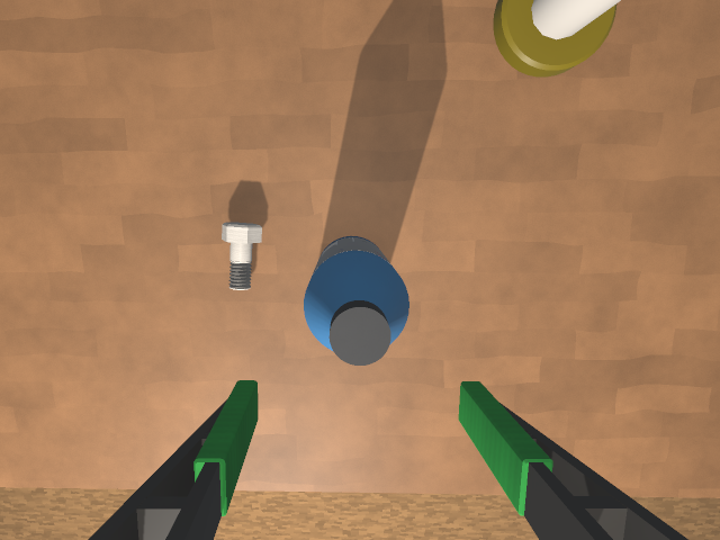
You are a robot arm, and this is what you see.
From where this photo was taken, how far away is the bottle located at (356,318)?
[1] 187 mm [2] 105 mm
[1] 187 mm

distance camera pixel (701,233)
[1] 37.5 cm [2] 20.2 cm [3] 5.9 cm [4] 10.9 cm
[1] 37.5 cm

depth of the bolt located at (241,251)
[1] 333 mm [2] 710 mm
[1] 333 mm

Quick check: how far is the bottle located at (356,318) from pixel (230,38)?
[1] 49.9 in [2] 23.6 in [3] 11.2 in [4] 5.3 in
[3] 11.2 in

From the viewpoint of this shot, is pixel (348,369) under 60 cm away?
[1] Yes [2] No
[1] Yes

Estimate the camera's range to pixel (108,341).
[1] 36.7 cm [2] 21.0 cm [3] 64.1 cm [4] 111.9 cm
[1] 36.7 cm

